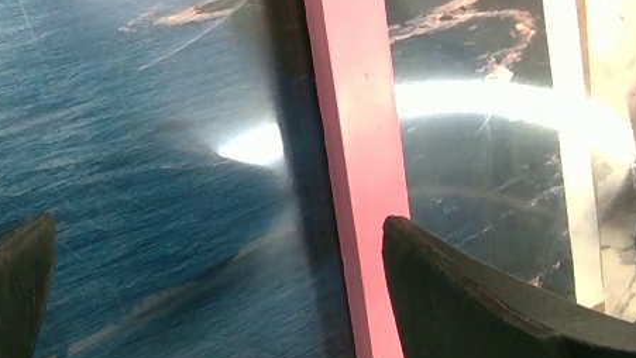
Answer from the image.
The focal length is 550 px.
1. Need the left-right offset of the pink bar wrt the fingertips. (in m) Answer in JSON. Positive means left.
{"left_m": -0.040}
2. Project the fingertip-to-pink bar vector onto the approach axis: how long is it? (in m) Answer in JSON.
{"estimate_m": 0.032}
